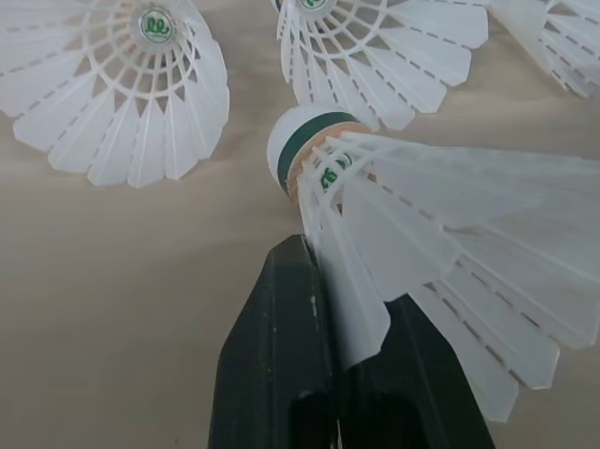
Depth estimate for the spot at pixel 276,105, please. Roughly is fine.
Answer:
15 centimetres
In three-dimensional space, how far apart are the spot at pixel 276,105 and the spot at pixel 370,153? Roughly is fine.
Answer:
6 centimetres
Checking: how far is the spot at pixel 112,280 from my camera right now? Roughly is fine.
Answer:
11 centimetres
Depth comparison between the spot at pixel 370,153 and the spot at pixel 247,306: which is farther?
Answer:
The spot at pixel 370,153
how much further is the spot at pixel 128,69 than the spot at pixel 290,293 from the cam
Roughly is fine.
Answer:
8 centimetres
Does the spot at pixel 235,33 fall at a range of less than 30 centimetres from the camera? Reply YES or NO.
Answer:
YES
